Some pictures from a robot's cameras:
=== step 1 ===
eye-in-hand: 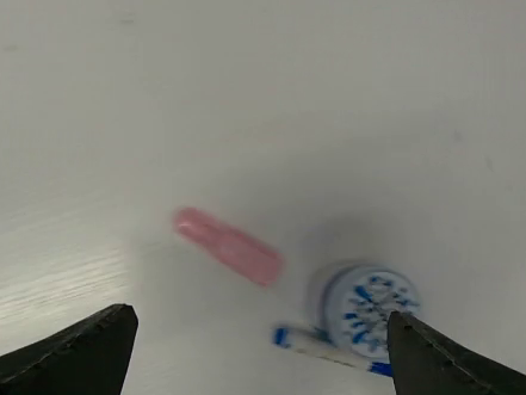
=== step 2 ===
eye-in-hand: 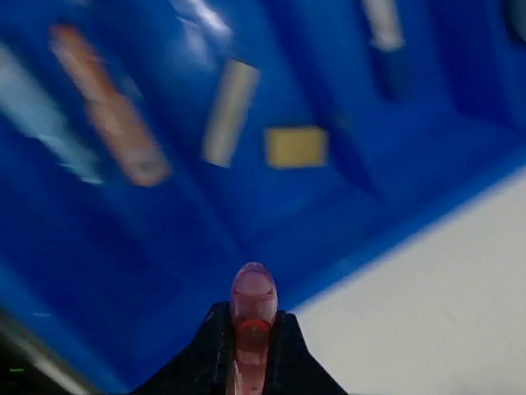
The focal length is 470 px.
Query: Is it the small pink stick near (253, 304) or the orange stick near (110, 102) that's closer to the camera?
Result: the small pink stick
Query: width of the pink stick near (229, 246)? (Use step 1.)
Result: approx. 2.8 cm
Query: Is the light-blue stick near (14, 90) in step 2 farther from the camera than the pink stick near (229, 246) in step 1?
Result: no
